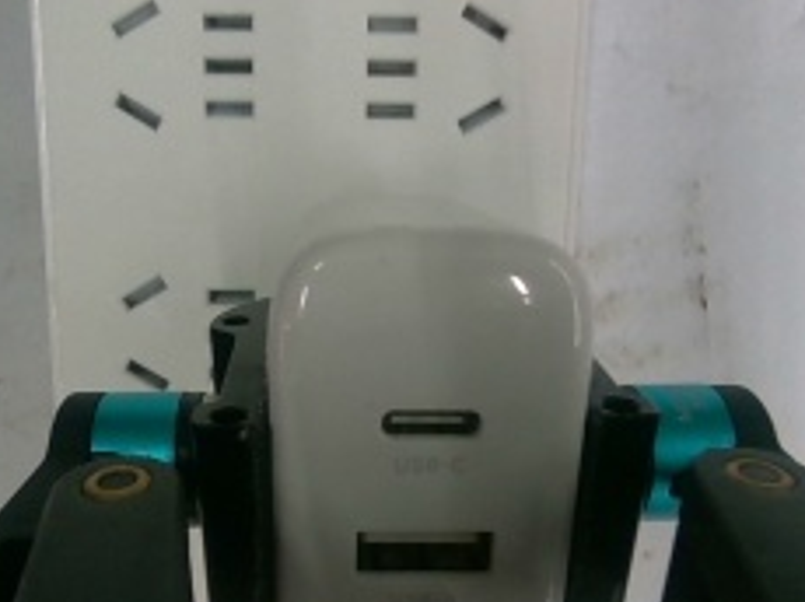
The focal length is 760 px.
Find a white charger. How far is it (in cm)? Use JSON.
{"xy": [428, 344], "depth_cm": 7.9}
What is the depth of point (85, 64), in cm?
11.8
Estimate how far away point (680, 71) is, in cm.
14.6
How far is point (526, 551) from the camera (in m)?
0.09
